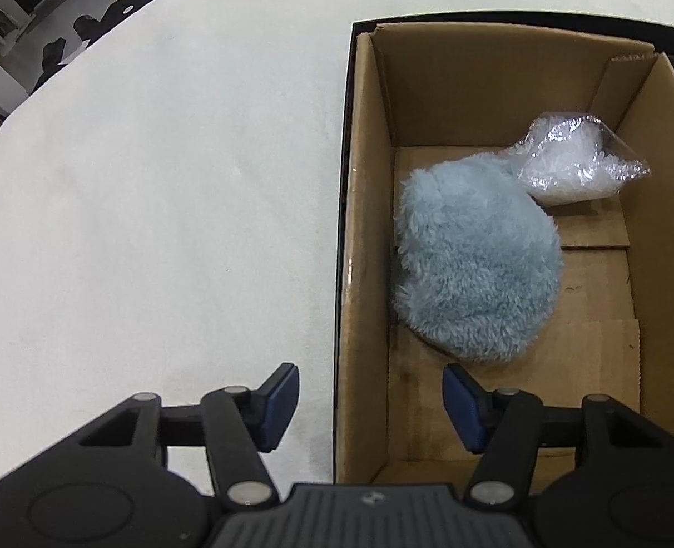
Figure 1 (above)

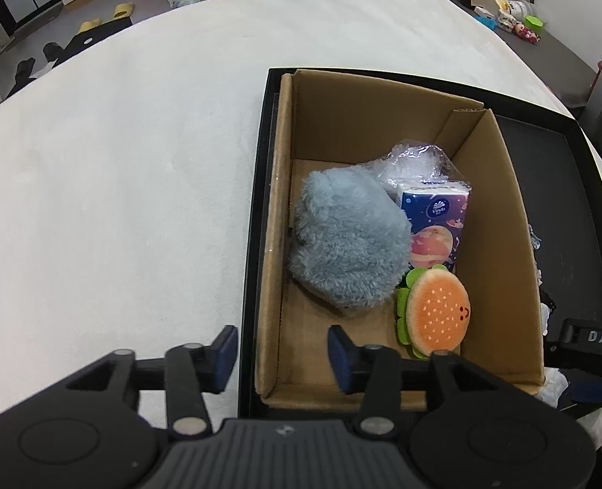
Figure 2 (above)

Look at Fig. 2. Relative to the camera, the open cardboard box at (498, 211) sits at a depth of 6.9 inches.
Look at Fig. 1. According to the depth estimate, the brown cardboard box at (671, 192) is 5.4 inches from the camera.
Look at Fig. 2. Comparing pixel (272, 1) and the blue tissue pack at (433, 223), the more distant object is pixel (272, 1).
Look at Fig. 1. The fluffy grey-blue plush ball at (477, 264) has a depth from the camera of 5.3 inches.
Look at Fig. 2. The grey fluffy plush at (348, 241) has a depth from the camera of 6.2 inches.
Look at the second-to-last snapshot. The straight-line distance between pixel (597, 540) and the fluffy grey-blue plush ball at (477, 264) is 4.0 inches.
